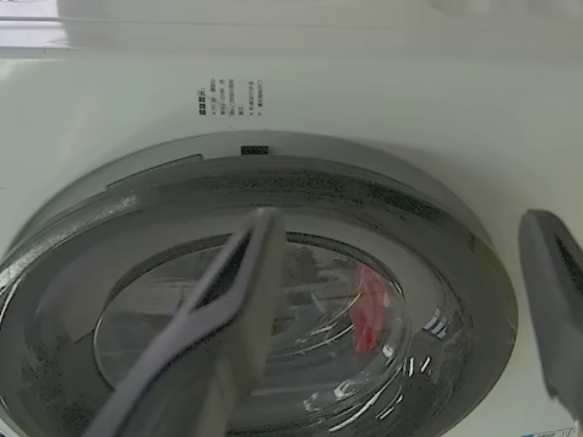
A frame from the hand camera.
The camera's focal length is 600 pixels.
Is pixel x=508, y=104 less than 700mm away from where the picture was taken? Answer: Yes
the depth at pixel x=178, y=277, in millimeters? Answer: 548mm
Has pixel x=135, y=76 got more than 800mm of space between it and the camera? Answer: No
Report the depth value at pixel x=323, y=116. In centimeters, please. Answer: 46.5cm
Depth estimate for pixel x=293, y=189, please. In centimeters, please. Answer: 44.7cm
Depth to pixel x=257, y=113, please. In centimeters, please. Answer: 46.2cm
